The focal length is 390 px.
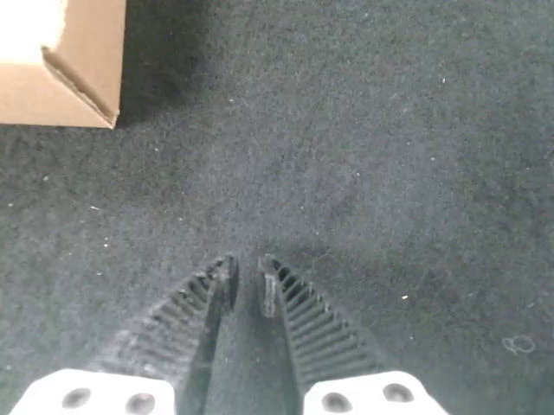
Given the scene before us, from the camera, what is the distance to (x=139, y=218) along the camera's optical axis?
13.2cm

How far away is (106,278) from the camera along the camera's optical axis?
0.130 metres

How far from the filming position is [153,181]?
0.443 feet

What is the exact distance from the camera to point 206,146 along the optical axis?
0.138 metres

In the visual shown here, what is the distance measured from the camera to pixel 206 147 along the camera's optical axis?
0.452ft

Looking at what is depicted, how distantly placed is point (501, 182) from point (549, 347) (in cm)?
6.2

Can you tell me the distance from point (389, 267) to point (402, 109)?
2.38 inches

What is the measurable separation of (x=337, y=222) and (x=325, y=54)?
6.5 cm

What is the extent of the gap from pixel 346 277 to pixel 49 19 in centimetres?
11.2

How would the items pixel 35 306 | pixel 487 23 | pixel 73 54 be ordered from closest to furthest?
pixel 73 54 < pixel 35 306 < pixel 487 23

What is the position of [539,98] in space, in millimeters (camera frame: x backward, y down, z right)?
(-152, -40, 103)

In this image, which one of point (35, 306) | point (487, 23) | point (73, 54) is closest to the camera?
point (73, 54)

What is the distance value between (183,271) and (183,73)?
7.4 centimetres

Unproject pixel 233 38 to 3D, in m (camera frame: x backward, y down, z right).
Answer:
(-0.151, -0.063, -0.015)

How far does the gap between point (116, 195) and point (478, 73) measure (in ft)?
0.464

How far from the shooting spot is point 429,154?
146mm

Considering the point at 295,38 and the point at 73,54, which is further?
the point at 295,38

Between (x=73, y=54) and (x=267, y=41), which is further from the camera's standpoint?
(x=267, y=41)

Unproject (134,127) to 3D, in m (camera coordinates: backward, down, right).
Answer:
(-0.139, -0.026, -0.048)

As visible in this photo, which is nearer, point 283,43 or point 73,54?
point 73,54

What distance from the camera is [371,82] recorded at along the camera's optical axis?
0.151m

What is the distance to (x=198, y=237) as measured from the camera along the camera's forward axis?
132 millimetres

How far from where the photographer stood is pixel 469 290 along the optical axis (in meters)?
0.137
